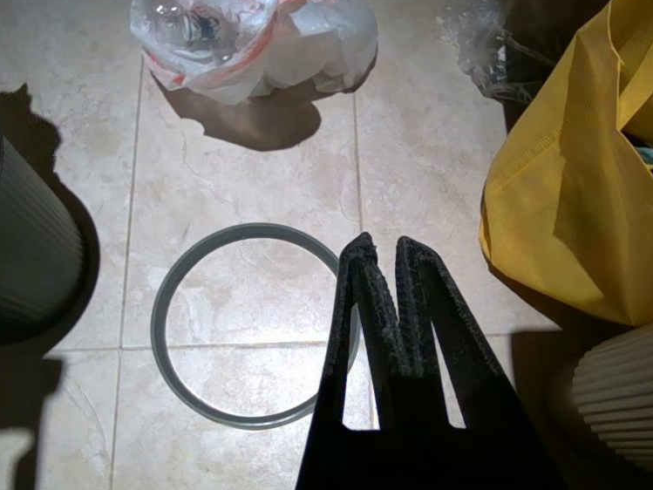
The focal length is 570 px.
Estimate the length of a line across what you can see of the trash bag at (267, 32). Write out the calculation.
Actual size ≈ 38.3 cm
Edge pixels: (132, 32), (377, 32)
Apparent size = 377 - 132 = 245 px
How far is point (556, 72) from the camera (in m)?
0.62
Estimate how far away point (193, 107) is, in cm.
93.1
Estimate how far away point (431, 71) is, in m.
1.01
